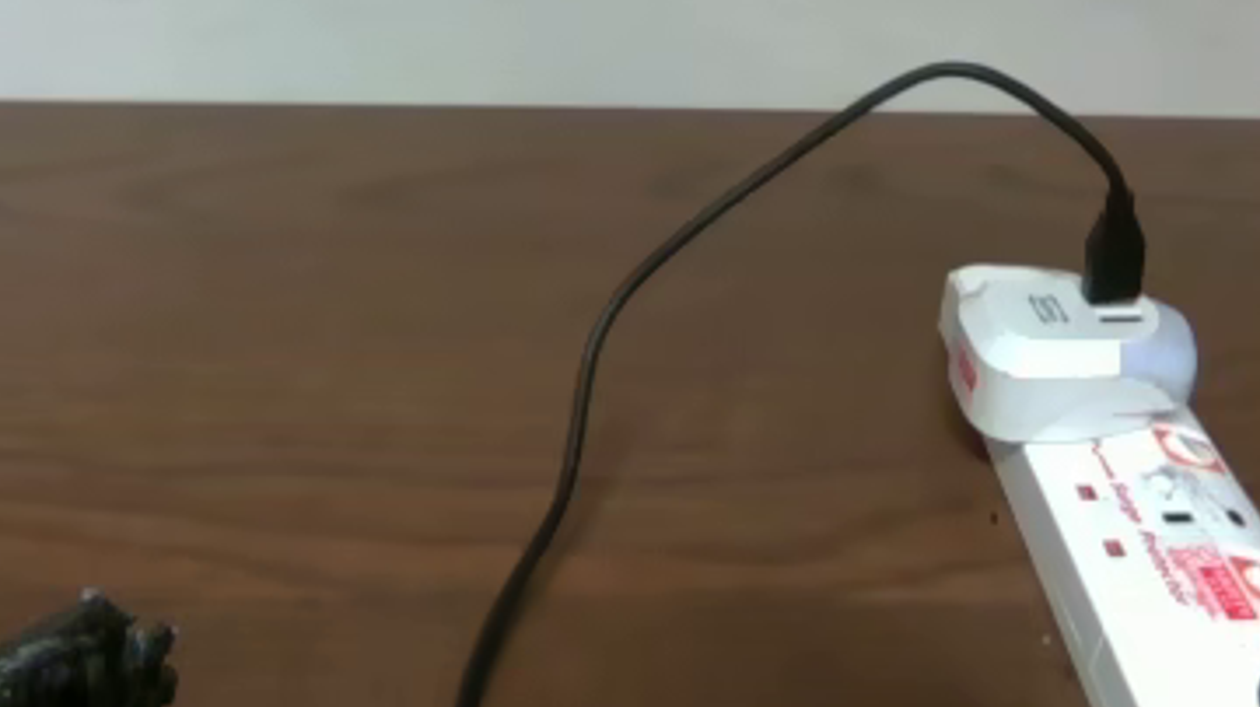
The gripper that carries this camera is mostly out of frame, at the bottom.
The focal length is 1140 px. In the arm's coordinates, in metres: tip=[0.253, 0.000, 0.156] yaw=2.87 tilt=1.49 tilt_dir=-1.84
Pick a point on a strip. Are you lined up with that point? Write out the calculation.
Strip: at (1156, 600)
Where the gripper would land if it went straight down: below the image
Offset right in the image ≈ 0.122 m
Offset up in the image ≈ 0.148 m
Image right, in the arm's axes = (cos(yaw), sin(yaw)) = (cos(2.87), sin(2.87)) = (-0.963, 0.268)
Image up, in the arm's axes = (-sin(yaw), cos(yaw)) = (-0.268, -0.963)
Move = offset right × image right + offset up × image up = 0.122 × (-0.963, 0.268) + 0.148 × (-0.268, -0.963) = (-0.157, -0.110) m
New position = tip + move = (0.253, 0.000) + (-0.157, -0.110) = (0.096, -0.110) m
Distance to move = √((-0.157)² + (-0.110)²) = 0.192 m
Lined up (within 0.02 m)? 0.192 ≥ 0.02, so no
